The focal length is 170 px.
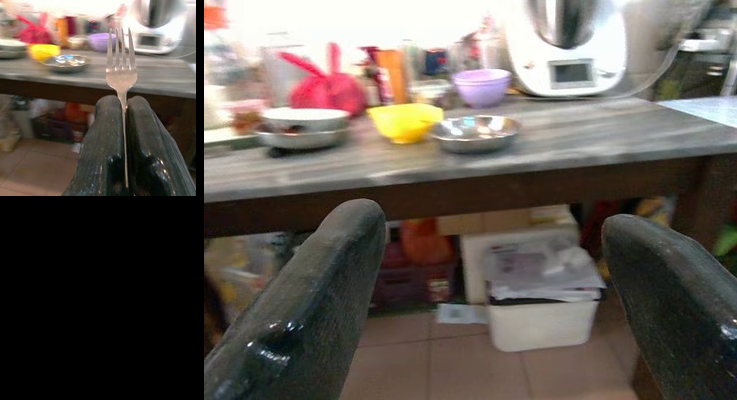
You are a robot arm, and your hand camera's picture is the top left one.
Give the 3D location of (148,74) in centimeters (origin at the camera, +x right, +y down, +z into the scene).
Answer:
(16.3, -7.4, 52.4)

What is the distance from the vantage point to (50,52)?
1.984ft

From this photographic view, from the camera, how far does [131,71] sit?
125 mm

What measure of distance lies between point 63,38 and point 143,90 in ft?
1.991

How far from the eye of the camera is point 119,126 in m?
0.068

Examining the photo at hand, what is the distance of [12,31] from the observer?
3.498 feet

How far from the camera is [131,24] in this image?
31.70 inches

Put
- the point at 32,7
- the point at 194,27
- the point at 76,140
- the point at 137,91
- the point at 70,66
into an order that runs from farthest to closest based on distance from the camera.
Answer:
the point at 76,140 → the point at 32,7 → the point at 194,27 → the point at 70,66 → the point at 137,91

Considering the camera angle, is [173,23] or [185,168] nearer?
[185,168]

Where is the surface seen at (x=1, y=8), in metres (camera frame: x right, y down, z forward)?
(-0.545, -0.503, 0.952)

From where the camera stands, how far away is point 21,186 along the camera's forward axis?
3.119 ft

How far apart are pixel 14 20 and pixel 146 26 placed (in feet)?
2.684

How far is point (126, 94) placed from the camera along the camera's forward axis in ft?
0.378

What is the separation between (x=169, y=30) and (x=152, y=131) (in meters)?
0.821

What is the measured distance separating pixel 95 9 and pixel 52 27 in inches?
11.38

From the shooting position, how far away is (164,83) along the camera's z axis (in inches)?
18.04

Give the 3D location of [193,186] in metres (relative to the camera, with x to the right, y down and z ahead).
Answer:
(0.032, 0.030, 0.054)

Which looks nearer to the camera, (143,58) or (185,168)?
(185,168)

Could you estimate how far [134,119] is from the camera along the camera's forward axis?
7.2 cm

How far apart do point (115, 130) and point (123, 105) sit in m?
0.045

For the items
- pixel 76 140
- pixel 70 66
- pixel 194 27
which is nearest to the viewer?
pixel 70 66

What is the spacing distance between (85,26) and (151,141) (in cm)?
106.3

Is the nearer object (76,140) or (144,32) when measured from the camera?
(144,32)
